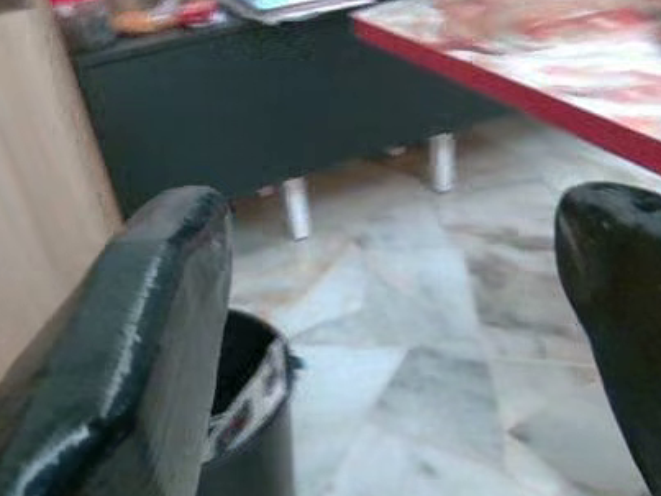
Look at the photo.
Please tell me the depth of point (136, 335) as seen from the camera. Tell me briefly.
Point (136, 335) lies at roughly 6.1 centimeters from the camera.

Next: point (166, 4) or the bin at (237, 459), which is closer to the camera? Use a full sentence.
Comparing point (166, 4) and the bin at (237, 459), the smaller distance from the camera belongs to the bin at (237, 459).

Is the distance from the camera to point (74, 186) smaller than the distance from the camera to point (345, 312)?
Yes.

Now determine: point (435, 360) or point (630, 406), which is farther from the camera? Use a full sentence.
Of the pair point (435, 360) and point (630, 406), the one farther out is point (435, 360).

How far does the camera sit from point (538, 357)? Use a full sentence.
The distance from the camera to point (538, 357) comes out to 116.5 centimeters.

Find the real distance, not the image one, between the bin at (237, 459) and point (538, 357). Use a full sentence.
The estimated distance from point (538, 357) to the bin at (237, 459) is 60.3 centimeters.

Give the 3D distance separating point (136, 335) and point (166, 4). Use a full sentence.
Measured point to point, point (136, 335) and point (166, 4) are 123.2 centimeters apart.

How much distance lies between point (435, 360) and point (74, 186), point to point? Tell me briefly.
Going straight from point (435, 360) to point (74, 186) covers 66.5 centimeters.

